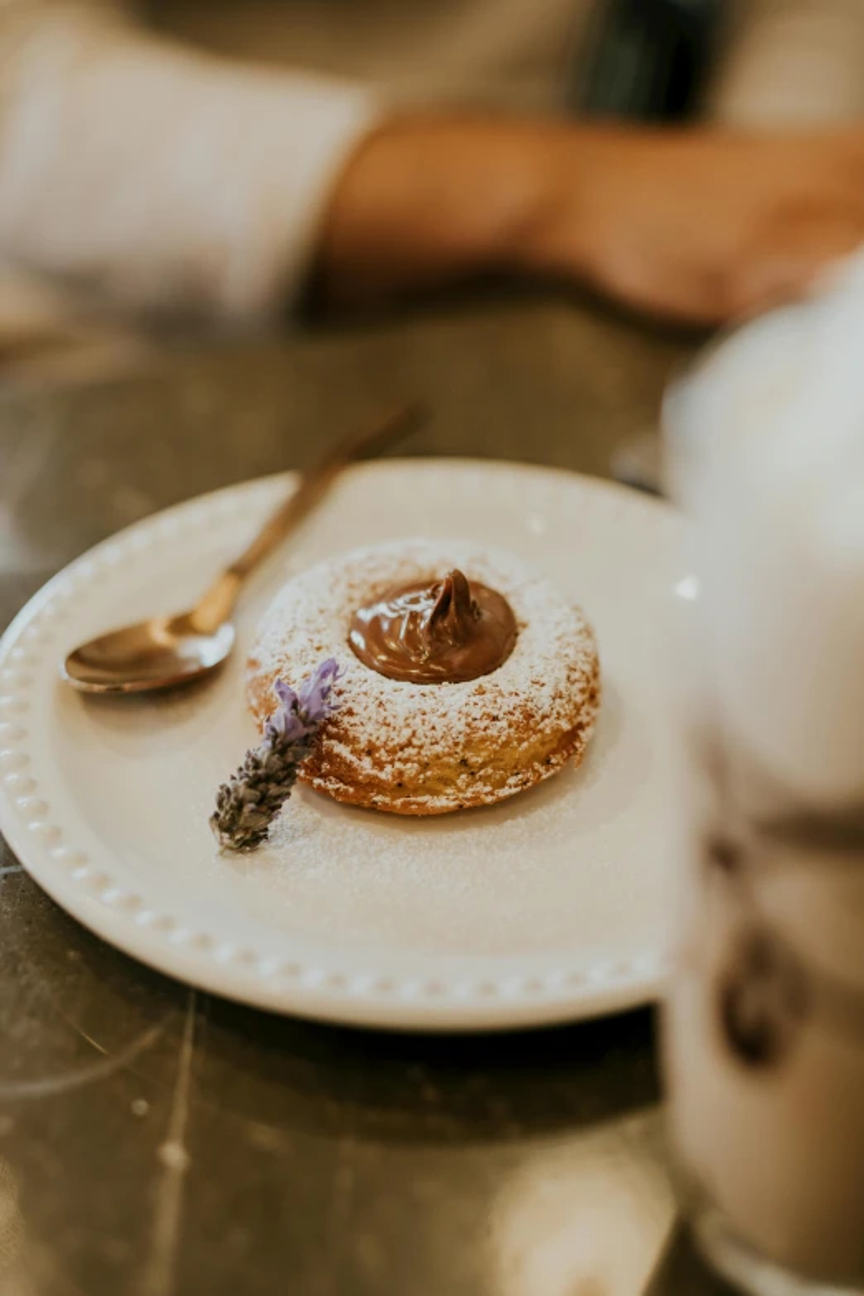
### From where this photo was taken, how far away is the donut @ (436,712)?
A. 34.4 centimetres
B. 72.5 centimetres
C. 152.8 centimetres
A

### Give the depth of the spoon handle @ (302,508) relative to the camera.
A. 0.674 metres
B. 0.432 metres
B

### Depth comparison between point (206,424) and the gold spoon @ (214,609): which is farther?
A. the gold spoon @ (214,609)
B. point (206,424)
B

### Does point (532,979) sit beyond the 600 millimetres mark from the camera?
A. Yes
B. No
B

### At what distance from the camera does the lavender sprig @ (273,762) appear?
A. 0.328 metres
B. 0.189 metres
A

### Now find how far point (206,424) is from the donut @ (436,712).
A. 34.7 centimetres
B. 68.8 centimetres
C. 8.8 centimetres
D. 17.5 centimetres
D

